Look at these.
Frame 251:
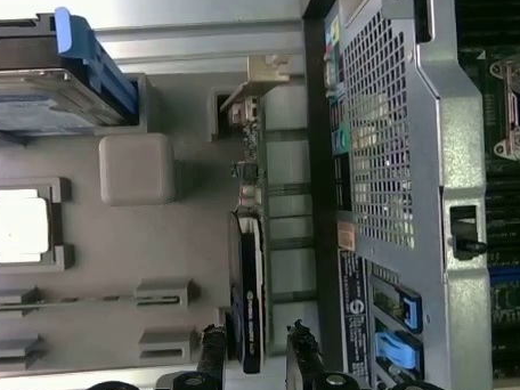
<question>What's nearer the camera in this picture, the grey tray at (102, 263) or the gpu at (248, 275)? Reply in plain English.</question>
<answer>The gpu is closer to the camera.</answer>
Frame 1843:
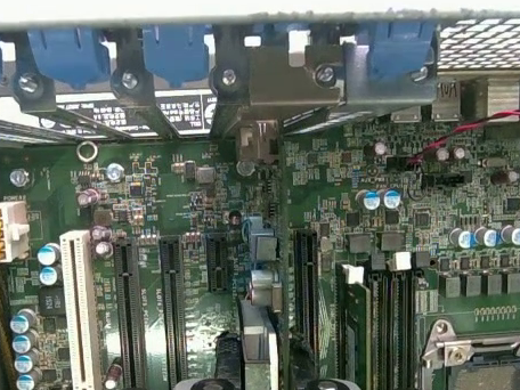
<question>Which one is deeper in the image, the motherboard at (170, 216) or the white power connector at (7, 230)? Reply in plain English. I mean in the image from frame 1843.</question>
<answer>The motherboard sits farther back.</answer>
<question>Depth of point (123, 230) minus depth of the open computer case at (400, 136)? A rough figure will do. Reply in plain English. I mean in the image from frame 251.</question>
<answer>Point (123, 230) is 12 centimetres farther back.</answer>
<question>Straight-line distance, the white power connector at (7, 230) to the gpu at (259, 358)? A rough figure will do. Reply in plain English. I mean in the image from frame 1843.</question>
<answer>About 11 centimetres.</answer>
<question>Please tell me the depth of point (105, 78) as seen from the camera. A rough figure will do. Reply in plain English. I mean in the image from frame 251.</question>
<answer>About 21 centimetres.</answer>
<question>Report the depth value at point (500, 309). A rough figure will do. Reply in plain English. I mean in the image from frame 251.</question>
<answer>Roughly 32 centimetres.</answer>
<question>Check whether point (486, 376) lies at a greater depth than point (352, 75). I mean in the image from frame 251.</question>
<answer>No</answer>
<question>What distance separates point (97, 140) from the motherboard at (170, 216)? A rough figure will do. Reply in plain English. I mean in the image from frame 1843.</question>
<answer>roughly 5 centimetres</answer>
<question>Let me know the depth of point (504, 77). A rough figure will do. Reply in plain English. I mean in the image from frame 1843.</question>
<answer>Its depth is about 18 centimetres.</answer>
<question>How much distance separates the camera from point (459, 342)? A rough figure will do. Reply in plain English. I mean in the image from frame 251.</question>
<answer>Approximately 17 centimetres.</answer>
